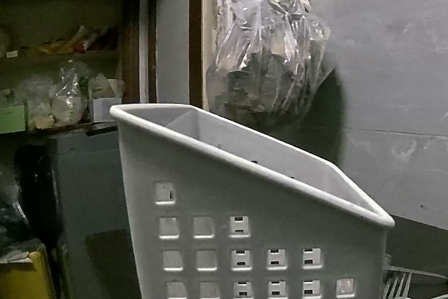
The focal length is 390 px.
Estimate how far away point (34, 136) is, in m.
1.673
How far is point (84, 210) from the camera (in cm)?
109.3
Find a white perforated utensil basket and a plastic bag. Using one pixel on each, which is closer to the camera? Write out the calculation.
White perforated utensil basket: at (260, 248), depth ~ 10.3 cm
Plastic bag: at (265, 72), depth ~ 59.4 cm
Comparison: 10.3 < 59.4
Closer to the camera: white perforated utensil basket
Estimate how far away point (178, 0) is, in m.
1.432
